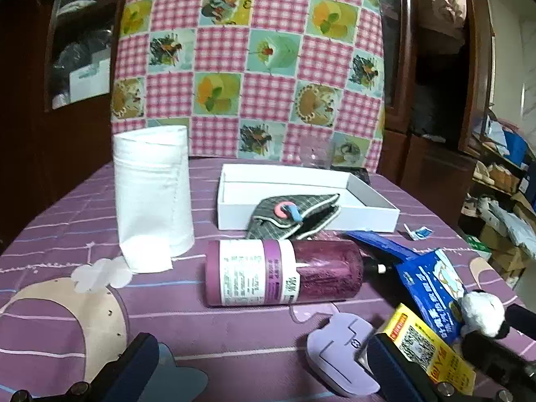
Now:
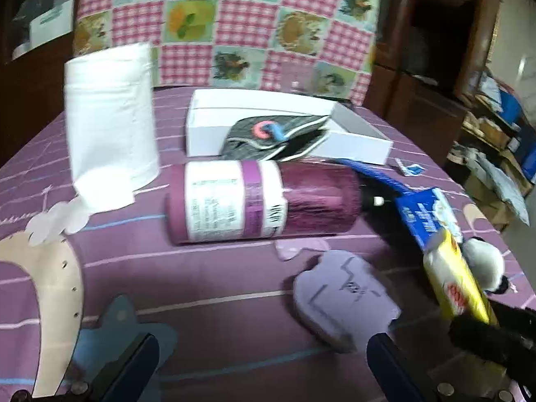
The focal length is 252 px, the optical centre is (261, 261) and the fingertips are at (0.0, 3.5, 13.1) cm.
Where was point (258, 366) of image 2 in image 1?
out of view
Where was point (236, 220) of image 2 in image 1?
[259, 289]
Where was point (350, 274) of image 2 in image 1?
[353, 332]
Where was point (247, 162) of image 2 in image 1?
[269, 241]
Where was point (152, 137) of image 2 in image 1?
[189, 212]
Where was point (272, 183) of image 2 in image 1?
[288, 259]
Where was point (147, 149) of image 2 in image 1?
[185, 222]
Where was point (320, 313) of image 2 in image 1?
[327, 364]
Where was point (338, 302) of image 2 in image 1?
[342, 355]
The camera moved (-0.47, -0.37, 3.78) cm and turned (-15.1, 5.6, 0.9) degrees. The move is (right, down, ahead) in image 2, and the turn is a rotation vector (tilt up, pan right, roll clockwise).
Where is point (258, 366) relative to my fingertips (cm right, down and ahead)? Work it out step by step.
Match in image 1: out of view, so can't triangulate
Estimated depth ≈ 13.1 cm
Right of the camera ≈ -0.2 cm
Down from the camera ≈ 5.8 cm
From the fingertips = (right, down, depth) − fingertips = (-0.2, 5.8, 13.1) − (0.0, 3.5, 13.1) = (-0.2, 2.3, 0.0) cm
Between the fingers? no
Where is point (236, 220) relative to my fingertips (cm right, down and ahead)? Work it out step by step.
Match in image 1: (259, 289)
Lens distortion: small
Corrected for the turn = (259, 289) rotated by (15.1, -5.6, -0.9) degrees = (234, 222)
Disparity in x = 234 − 236 = -2 px, too small to triangulate
Estimated depth ≈ 15.6 cm
Right of the camera = (x − centre x) × depth / focal length = (236 − 261) × 15.6 / 252 = -1.5 cm
Down from the camera = (y − centre y) × depth / focal length = (220 − 261) × 15.6 / 252 = -2.5 cm
From the fingertips = (right, down, depth) − fingertips = (-1.5, -2.5, 15.6) − (0.0, 3.5, 13.1) = (-1.5, -6.0, 2.5) cm
Between the fingers? no
